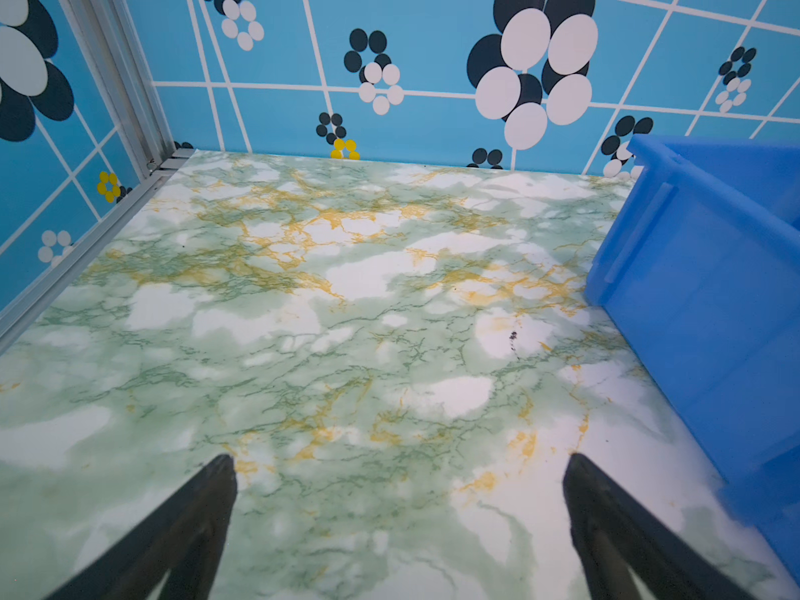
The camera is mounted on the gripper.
**Question:** How much do I need to move up or down, in my own frame, to center the gripper on the blue bin at (722,280) (centimeters)?
**Answer:** 1.2 cm up

**Question:** With 20 cm more along my pointing direction, would I still be short of the blue bin at (722,280)? True or false?
**Answer:** false

**Question:** My fingers vs the blue bin at (722,280): how far apart, left to right (centimeters)?
**Answer:** 16.6 cm right

